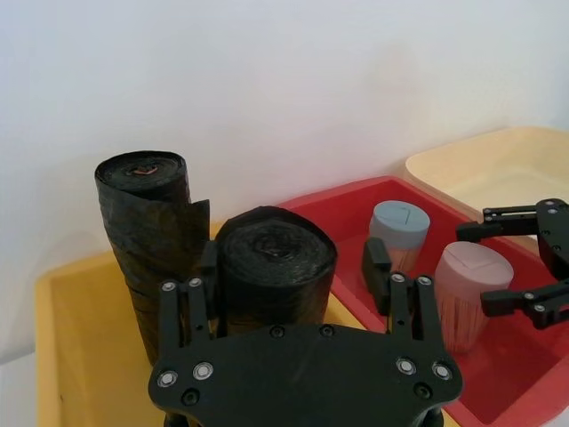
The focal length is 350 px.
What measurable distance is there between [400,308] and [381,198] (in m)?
0.29

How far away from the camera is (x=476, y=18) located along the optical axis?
41.1cm

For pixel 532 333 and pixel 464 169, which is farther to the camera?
pixel 464 169

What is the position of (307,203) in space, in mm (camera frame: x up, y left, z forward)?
(12, -24, 360)

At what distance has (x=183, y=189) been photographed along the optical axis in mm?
197

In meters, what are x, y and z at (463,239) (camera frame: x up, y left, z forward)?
(-0.020, -0.147, 0.285)

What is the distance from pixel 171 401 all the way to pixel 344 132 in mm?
317

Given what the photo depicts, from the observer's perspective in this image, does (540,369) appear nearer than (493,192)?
Yes

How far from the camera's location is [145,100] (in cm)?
24.0

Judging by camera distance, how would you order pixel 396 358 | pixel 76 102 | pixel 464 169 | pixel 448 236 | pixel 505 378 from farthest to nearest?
1. pixel 464 169
2. pixel 448 236
3. pixel 505 378
4. pixel 76 102
5. pixel 396 358

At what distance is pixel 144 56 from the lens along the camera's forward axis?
8.88 inches

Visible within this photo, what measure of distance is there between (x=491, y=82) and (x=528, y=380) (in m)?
0.39

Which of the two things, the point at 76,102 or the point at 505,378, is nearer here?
the point at 76,102

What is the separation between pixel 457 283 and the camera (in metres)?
0.27

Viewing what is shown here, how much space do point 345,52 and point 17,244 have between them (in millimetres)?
306

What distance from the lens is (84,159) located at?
23.8 cm

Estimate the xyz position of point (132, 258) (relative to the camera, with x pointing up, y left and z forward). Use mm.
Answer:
(-24, 83, 192)

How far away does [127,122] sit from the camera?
0.24 metres

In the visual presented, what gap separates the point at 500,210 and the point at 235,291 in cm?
22.5

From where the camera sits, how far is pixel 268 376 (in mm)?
99

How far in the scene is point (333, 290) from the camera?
0.26 m

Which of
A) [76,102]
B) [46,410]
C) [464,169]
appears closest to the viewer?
[46,410]

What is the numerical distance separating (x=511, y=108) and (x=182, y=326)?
24.20 inches
